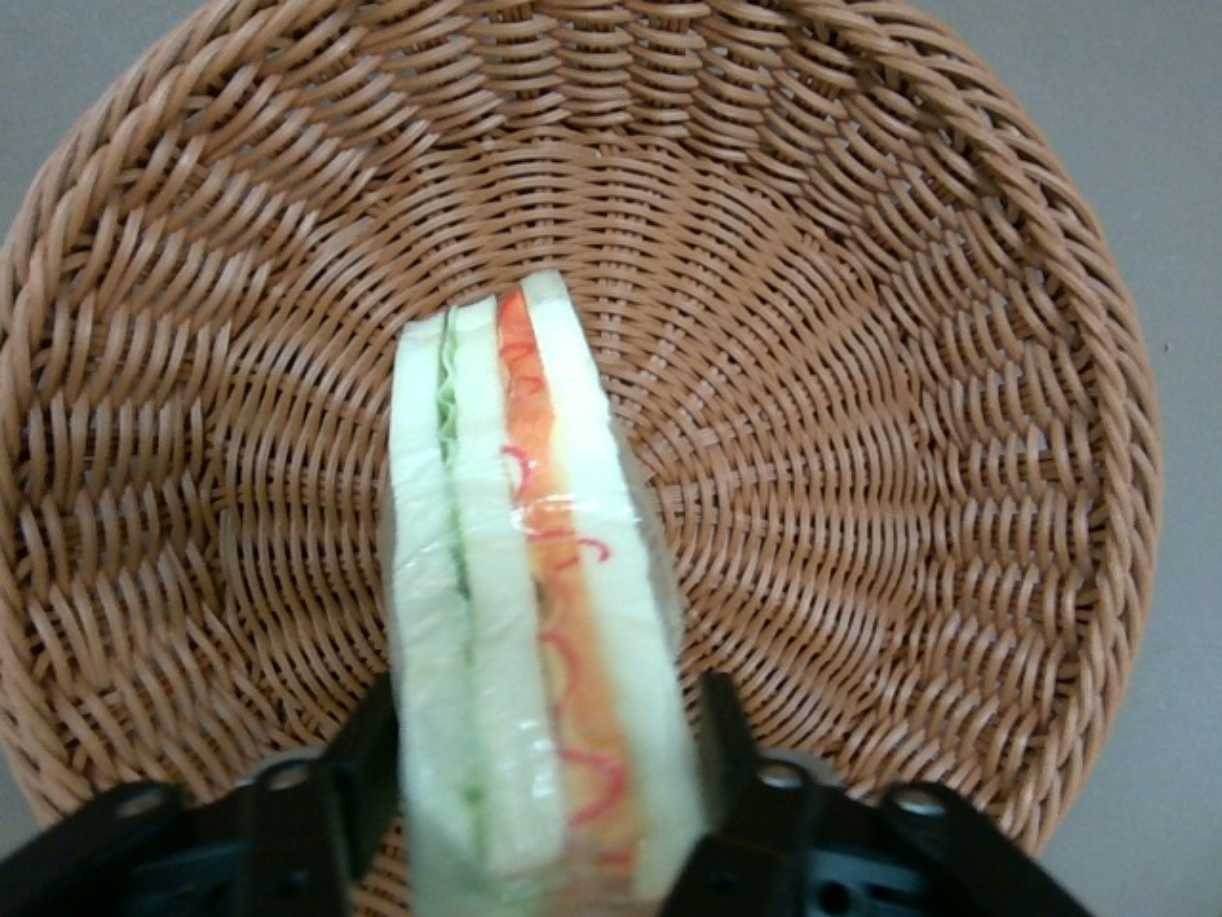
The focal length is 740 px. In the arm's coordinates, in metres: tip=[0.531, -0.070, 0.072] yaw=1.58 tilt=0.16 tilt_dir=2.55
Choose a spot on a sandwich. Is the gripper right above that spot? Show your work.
Sandwich: at (524, 612)
Spot straight below the gripper: (561, 705)
Error right in the image ≈ -0.007 m
Error up in the image ≈ 0.026 m
Image right, in the arm's axes = (cos(yaw), sin(yaw)) = (cos(1.58), sin(1.58)) = (-0.009, 1.000)
Image up, in the arm's axes = (-sin(yaw), cos(yaw)) = (-1.000, -0.009)
Move = error right · image right + error up · image up = -0.007 · (-0.009, 1.000) + 0.026 · (-1.000, -0.009) = (-0.026, -0.007) m
New position = tip + move = (0.531, -0.070) + (-0.026, -0.007) = (0.505, -0.077) m
Length of the move = √((-0.026)² + (-0.007)²) = 0.027 m
Lined up (within 0.02 m)? 0.027 ≥ 0.02, so no
